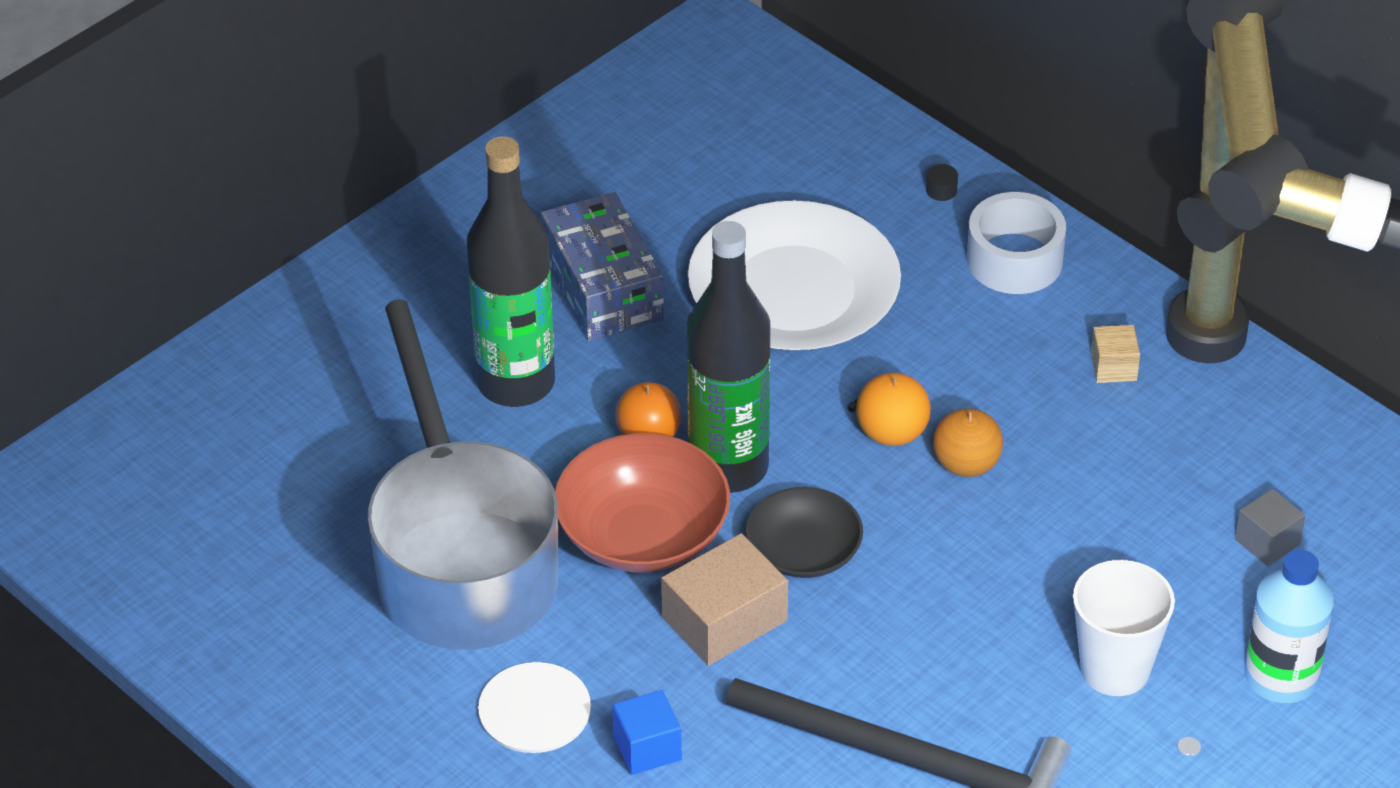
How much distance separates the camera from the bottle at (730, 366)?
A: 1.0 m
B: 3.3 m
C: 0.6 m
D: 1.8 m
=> B
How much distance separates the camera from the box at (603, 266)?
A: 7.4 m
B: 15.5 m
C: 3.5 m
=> C
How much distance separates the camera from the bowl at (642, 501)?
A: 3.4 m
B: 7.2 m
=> A
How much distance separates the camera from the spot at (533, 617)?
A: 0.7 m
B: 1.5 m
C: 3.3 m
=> C
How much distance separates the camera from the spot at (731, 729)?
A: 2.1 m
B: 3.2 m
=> B
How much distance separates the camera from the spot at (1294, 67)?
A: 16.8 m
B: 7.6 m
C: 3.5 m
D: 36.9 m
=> C
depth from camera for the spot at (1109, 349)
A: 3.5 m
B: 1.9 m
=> A
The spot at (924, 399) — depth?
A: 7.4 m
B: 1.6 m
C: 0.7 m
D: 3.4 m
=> D
